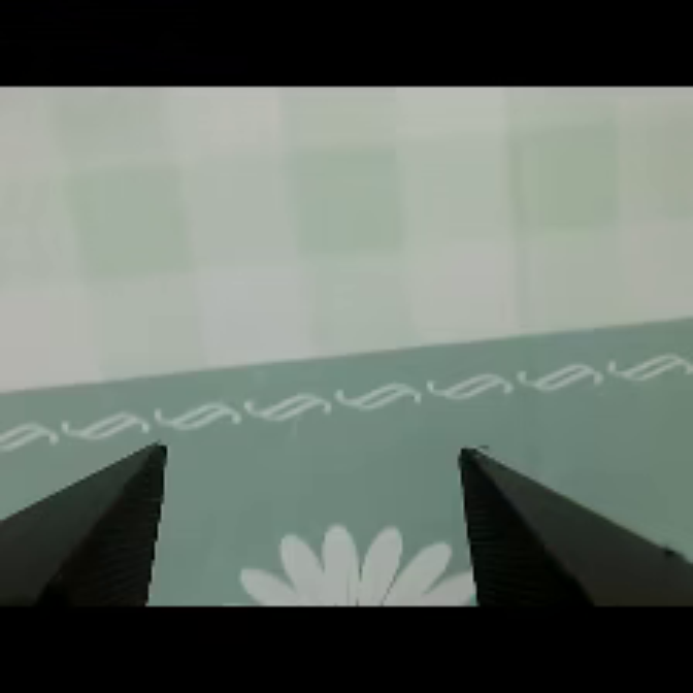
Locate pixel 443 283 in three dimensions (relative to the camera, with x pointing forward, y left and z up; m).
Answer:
(0.273, -0.044, 0.028)

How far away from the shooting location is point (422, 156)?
26.3 centimetres

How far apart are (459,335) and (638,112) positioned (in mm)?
100

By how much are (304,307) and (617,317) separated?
0.383 ft

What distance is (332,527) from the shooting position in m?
0.293

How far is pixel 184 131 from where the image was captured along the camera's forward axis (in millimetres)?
258

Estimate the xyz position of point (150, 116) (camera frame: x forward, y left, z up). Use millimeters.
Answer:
(256, 60, 84)

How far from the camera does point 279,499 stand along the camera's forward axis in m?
0.290

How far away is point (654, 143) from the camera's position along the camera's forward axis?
0.264 metres

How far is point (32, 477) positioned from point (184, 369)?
0.240ft

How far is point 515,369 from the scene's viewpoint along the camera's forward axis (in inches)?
11.06

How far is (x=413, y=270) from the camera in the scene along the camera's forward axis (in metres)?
0.272

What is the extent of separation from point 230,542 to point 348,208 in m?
0.137

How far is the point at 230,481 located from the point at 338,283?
0.087 m

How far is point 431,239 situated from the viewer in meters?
0.269

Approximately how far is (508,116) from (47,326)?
18.2 cm

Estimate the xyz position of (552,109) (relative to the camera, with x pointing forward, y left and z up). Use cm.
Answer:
(26.1, -8.0, 8.7)

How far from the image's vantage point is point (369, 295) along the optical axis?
0.273 m
